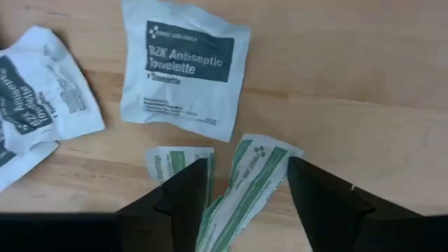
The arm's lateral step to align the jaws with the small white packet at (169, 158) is 0.038 m left.
